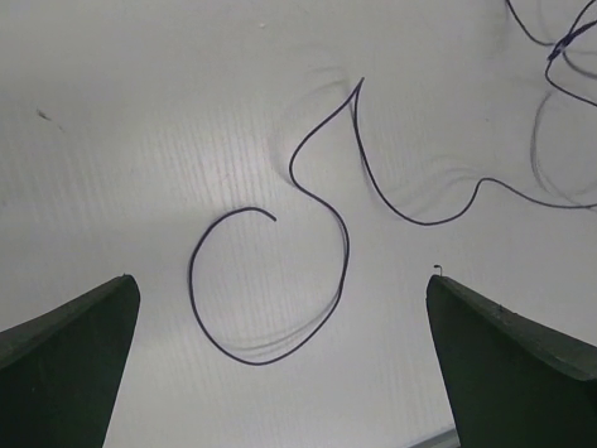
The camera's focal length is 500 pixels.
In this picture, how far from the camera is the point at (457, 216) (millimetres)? Around 358mm
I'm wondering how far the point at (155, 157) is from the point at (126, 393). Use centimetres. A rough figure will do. Around 14cm
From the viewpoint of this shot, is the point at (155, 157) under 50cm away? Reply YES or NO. YES
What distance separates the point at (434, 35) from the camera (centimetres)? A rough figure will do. Around 34cm
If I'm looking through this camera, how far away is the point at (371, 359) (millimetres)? Around 344mm
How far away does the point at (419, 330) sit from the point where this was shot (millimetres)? Around 356mm
